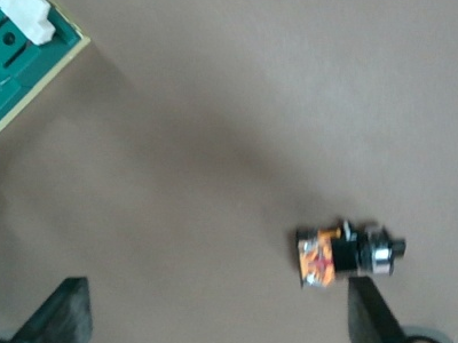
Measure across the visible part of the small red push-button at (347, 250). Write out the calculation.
True size ~ 7.6 cm
Endpoints: (299, 260), (405, 240)
Size in pixels = sqrt((405 - 299)**2 + (260 - 240)**2) = 108 px
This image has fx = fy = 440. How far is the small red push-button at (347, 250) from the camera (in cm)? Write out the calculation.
Distance from the camera = focal length * true size / size in pixels = 440 * 7.6 / 108 = 31.0 cm
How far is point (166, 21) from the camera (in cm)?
32.9
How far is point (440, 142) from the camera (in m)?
0.329
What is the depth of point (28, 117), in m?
0.342
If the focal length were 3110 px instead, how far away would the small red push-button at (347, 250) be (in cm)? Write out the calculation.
Distance from the camera = focal length * true size / size in pixels = 3110 * 7.6 / 108 = 218.9 cm
